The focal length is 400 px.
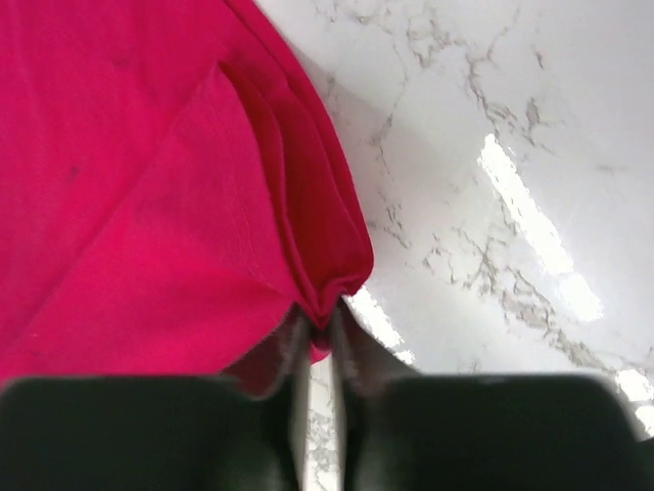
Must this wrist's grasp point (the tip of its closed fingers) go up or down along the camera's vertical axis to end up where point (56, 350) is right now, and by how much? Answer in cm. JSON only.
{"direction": "down", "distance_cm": 5.3}

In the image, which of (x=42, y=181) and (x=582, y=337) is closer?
(x=582, y=337)

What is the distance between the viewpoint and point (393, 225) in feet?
0.672

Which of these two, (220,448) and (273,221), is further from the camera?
(273,221)

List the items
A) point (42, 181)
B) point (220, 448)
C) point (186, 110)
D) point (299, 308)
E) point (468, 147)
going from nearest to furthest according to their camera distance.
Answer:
point (220, 448)
point (299, 308)
point (468, 147)
point (186, 110)
point (42, 181)

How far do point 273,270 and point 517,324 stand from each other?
0.416 ft

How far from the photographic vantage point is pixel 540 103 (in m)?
0.171

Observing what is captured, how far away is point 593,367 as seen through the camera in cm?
19.8

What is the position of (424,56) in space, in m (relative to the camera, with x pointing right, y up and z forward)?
(0.045, 0.085, 0.178)

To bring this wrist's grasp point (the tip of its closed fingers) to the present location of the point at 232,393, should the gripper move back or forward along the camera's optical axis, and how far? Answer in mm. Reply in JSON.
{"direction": "back", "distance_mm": 115}

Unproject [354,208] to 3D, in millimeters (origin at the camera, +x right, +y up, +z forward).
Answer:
(15, 19, 201)

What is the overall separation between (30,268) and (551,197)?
32.3 centimetres

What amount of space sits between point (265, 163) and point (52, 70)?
14.5 cm

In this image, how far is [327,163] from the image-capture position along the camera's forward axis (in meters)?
0.195

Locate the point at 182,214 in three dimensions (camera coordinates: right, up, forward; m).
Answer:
(-0.079, 0.018, 0.220)

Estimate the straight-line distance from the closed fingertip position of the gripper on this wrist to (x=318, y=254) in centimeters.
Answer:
4.2

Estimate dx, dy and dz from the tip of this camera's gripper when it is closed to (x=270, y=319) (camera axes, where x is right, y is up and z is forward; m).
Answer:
(-0.029, -0.021, 0.077)

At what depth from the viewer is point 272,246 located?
0.645 feet

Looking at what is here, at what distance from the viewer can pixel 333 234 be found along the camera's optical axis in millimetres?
192

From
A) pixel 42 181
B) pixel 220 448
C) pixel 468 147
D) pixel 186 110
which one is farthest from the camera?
pixel 42 181

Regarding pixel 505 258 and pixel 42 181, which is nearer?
pixel 505 258

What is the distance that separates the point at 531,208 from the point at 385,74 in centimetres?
9.2

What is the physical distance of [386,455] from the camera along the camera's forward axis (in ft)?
0.101

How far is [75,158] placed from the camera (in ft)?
0.787

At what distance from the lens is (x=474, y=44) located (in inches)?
6.73

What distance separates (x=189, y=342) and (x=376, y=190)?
0.149 meters

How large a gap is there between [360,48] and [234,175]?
8.6 centimetres
